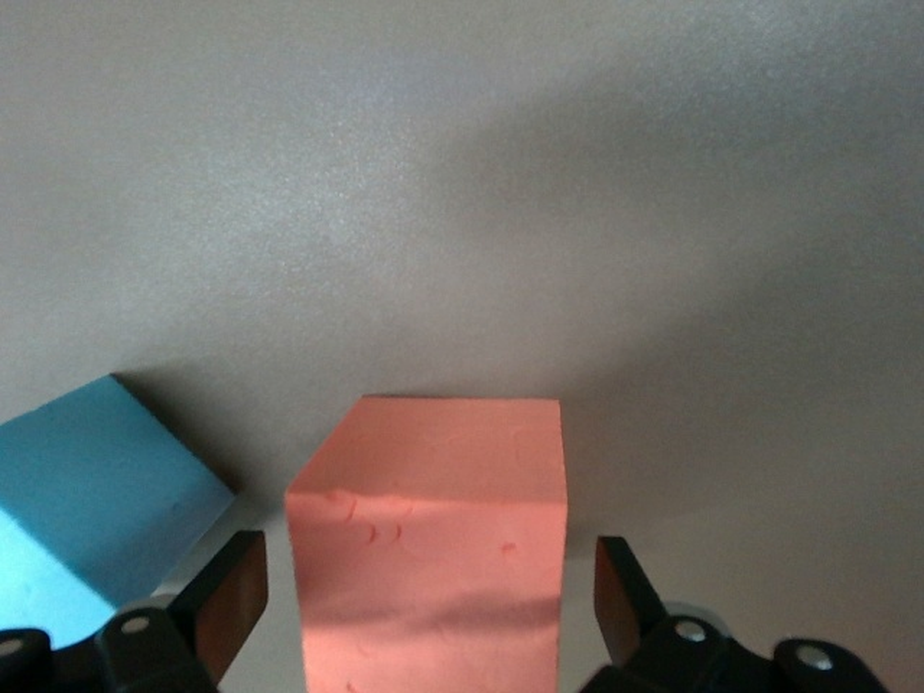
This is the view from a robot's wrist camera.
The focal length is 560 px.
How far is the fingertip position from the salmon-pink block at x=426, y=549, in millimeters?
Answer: 48
